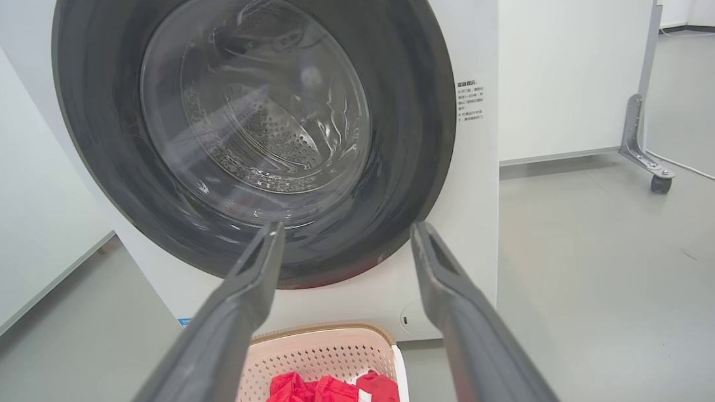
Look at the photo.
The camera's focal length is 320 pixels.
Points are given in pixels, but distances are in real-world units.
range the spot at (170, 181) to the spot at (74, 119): 0.134 m
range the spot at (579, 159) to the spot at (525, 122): 0.349 m
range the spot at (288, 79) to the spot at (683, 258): 0.877 m
